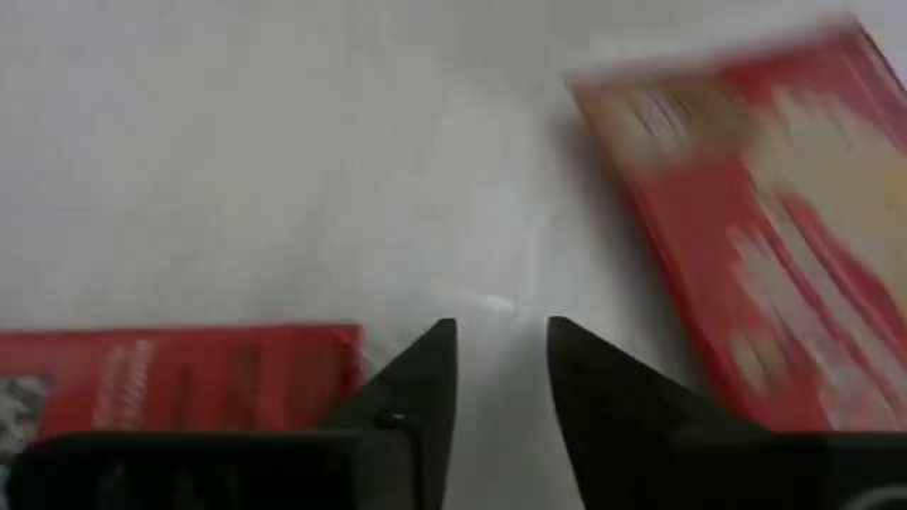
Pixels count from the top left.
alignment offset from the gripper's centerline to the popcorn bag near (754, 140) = 7 centimetres right, 4 centimetres up
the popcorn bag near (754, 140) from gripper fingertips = 9 centimetres
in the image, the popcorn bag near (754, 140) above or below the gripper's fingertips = above
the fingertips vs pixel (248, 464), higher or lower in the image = higher
